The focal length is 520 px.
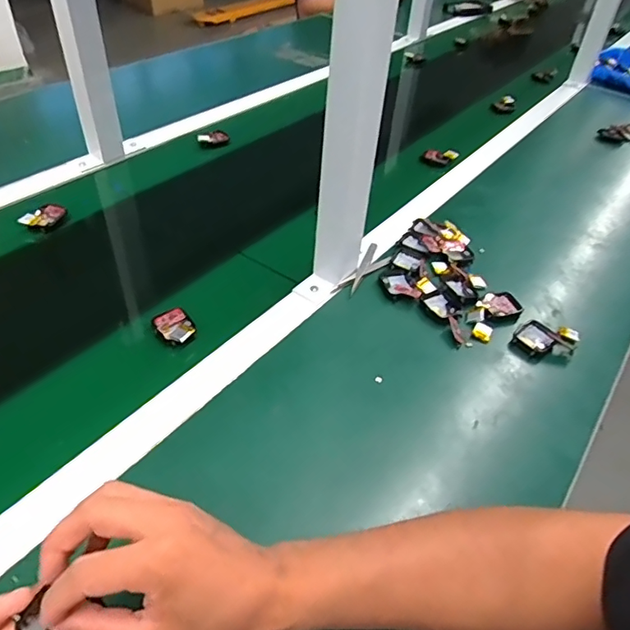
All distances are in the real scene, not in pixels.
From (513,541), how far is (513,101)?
876mm

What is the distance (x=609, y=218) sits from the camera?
0.74 metres

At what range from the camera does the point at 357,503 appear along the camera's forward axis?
43.0 cm

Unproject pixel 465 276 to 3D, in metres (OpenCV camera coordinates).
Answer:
(0.180, -0.046, 0.619)

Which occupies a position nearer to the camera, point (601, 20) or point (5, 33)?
point (601, 20)

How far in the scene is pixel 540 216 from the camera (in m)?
0.76

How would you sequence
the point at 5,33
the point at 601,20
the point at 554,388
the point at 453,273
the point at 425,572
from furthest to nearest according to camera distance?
1. the point at 5,33
2. the point at 601,20
3. the point at 453,273
4. the point at 554,388
5. the point at 425,572

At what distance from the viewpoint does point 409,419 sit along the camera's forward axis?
0.48 meters

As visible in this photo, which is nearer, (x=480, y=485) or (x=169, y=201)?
(x=480, y=485)

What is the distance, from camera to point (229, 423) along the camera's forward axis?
0.46 m

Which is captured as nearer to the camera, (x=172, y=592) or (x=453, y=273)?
(x=172, y=592)

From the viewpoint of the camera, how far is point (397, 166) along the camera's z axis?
1.48m

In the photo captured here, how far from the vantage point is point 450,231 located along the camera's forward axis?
67.4 cm

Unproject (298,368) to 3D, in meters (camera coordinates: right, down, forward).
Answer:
(-0.016, 0.052, 0.505)

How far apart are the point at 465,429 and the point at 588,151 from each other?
0.67 metres

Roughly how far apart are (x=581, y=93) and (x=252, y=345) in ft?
3.11

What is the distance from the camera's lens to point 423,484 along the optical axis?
0.44 m

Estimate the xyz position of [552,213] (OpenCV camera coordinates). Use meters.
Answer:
(0.352, -0.150, 0.768)

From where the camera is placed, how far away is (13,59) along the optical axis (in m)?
2.30

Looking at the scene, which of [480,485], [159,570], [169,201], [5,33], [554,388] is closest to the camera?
[159,570]

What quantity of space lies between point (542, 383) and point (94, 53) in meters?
0.68

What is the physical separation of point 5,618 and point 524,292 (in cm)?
58.3

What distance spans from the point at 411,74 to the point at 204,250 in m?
0.72
